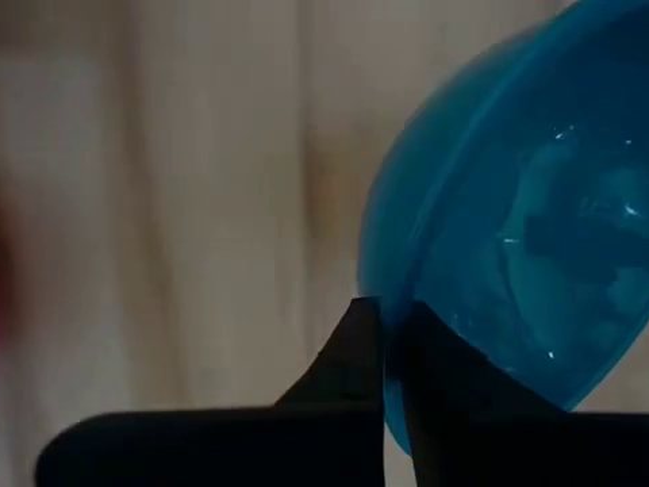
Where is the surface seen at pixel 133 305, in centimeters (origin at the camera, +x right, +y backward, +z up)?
(-9.5, -22.7, -3.1)

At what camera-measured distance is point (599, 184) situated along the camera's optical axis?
0.144 meters

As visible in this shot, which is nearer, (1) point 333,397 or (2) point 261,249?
(1) point 333,397

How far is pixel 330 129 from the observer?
0.717 ft

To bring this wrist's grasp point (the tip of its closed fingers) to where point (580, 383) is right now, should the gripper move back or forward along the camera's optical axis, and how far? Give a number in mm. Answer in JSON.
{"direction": "forward", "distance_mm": 45}

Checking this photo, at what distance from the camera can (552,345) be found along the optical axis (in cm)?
15.4

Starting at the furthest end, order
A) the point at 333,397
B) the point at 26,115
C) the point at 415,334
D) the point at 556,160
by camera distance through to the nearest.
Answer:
the point at 26,115 > the point at 556,160 > the point at 415,334 > the point at 333,397

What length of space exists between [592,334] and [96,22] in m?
0.243

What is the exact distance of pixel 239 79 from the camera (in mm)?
210

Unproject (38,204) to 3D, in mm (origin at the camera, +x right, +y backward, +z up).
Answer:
(-132, -214, 18)

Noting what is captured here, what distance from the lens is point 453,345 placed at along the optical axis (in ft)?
0.255

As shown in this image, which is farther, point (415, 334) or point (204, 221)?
point (204, 221)

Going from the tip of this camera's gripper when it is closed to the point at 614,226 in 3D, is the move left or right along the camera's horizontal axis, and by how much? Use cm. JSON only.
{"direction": "right", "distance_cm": 8.4}

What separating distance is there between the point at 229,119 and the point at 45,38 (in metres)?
0.082

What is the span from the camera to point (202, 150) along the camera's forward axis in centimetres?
21.5

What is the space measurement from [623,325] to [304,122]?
6.45 inches

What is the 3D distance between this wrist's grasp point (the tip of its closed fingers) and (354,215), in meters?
0.125

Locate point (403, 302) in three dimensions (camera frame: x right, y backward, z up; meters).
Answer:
(0.017, -0.093, -0.013)

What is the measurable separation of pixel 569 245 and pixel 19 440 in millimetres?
278

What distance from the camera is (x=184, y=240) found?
0.732 ft

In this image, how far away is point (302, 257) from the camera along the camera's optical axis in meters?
0.230

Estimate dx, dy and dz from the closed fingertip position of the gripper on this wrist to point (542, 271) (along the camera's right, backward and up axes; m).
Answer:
(0.059, -0.044, 0.010)

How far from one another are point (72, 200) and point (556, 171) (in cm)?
20.9

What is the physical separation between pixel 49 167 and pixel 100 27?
67mm

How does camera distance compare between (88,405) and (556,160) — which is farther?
(88,405)

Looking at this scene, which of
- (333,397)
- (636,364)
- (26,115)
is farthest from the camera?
(636,364)

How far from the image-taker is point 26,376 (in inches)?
9.05
